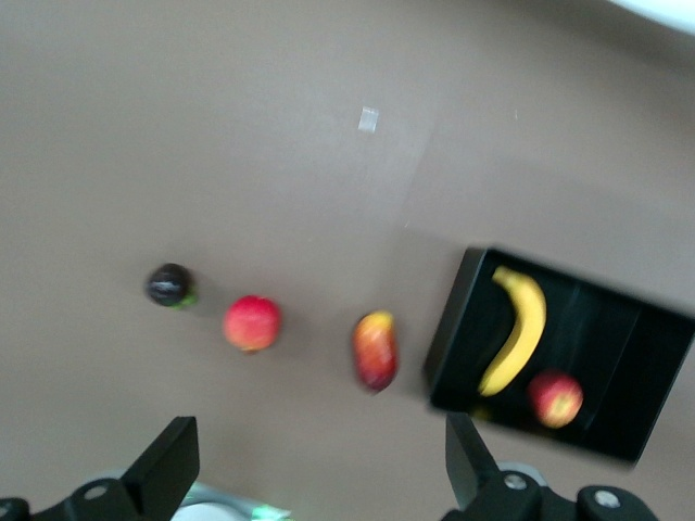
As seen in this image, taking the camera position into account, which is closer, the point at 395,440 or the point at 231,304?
the point at 231,304

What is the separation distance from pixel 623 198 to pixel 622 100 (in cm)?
14.1

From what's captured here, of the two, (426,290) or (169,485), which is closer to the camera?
(169,485)

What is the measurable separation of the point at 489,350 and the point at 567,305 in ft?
0.46

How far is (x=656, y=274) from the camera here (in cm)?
64.9

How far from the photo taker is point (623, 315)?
0.66m

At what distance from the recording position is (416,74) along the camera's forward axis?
23.38 inches

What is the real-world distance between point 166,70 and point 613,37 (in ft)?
2.07

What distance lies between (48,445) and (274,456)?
363 mm

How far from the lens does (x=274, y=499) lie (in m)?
0.69

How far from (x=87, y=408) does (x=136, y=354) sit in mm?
124

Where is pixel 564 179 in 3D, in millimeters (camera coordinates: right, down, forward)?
(317, -127, 622)

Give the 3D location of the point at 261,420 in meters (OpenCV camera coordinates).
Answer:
(-0.144, 0.249, 0.672)

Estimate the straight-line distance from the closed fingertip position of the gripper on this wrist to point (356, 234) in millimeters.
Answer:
477

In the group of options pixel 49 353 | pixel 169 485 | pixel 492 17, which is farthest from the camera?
pixel 49 353

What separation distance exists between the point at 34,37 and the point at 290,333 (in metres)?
0.55

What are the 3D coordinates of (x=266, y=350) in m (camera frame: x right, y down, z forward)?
(-0.131, 0.132, 0.654)

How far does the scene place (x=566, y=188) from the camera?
62.5cm

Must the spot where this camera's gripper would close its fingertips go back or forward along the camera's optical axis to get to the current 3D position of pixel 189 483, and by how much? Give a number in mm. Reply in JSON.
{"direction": "back", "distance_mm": 23}

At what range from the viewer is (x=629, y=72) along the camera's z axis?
59.9 cm

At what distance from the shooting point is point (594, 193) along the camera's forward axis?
2.056 ft

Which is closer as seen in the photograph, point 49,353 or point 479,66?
point 479,66

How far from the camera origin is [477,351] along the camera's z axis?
2.177 feet

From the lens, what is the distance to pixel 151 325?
0.64 metres

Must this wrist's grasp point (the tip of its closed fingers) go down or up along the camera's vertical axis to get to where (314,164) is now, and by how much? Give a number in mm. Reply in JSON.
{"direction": "up", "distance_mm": 208}

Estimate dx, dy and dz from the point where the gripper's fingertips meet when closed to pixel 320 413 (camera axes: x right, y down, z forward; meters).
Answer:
(-0.038, 0.174, 0.508)

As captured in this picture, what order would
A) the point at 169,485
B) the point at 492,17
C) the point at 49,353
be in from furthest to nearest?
the point at 49,353
the point at 492,17
the point at 169,485
